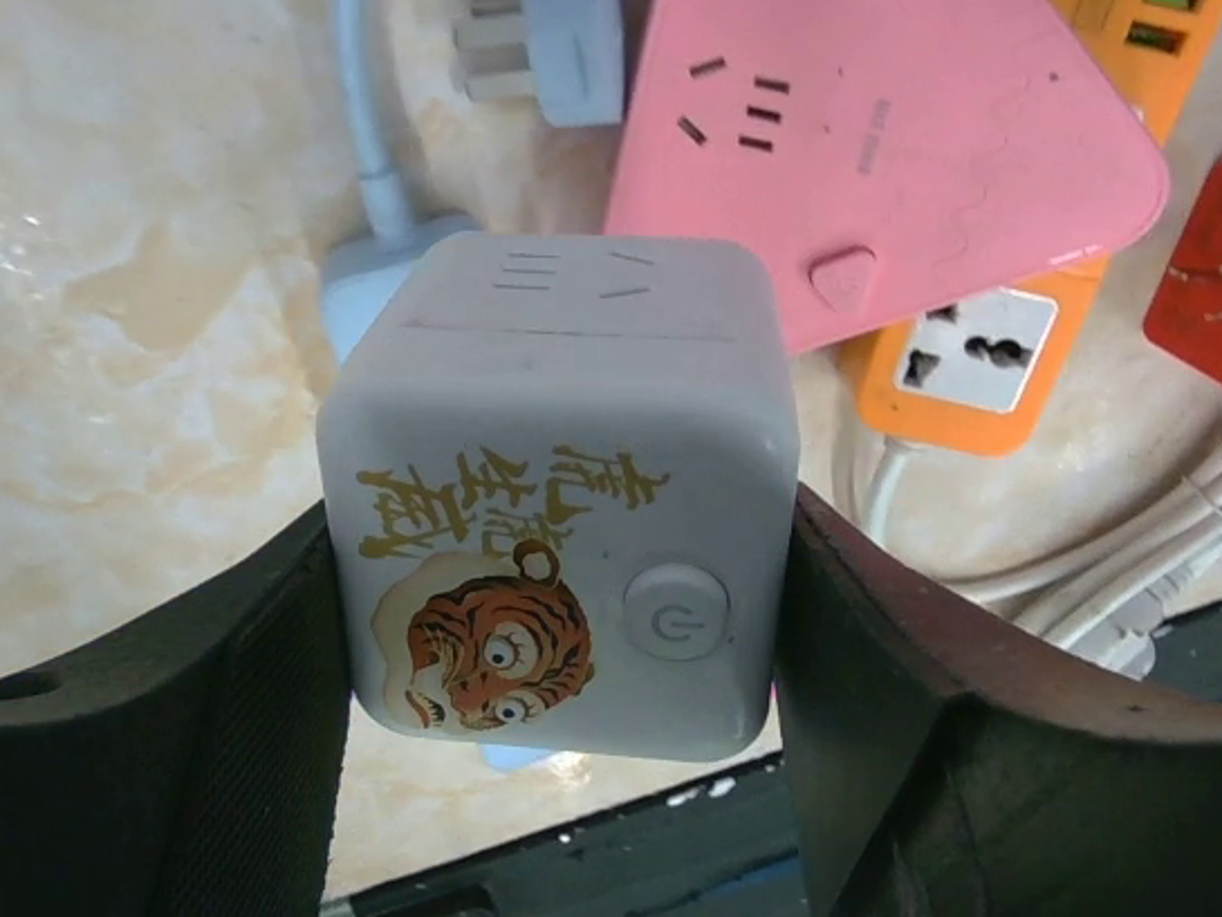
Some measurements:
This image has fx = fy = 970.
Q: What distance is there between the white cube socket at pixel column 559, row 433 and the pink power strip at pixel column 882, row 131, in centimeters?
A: About 13.3 cm, straight-line.
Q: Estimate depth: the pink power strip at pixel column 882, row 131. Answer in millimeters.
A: Approximately 206 mm.
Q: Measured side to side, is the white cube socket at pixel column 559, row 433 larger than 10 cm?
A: No
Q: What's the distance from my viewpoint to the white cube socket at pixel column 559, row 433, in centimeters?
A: Somewhere near 10.8 cm.
